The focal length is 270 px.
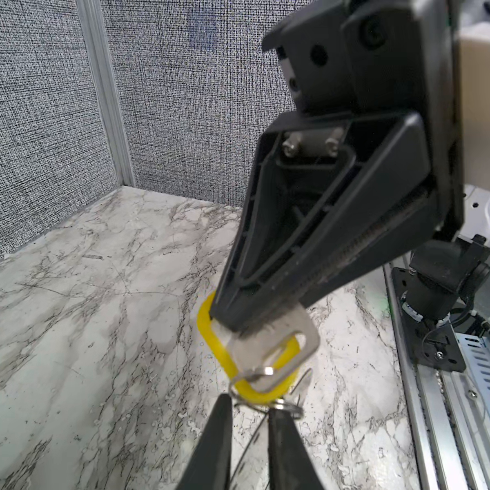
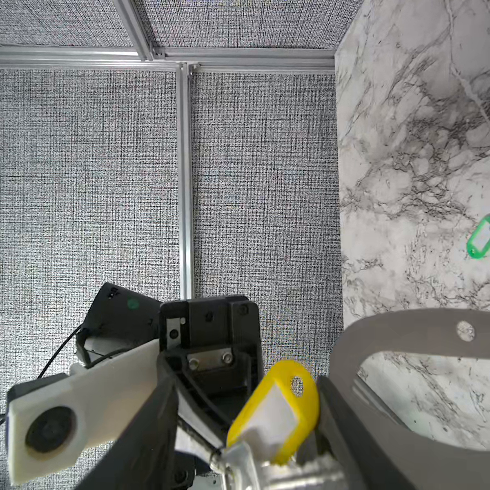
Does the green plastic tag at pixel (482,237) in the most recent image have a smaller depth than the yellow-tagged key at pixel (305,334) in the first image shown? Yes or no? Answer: no
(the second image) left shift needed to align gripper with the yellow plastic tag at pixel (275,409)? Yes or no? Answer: no
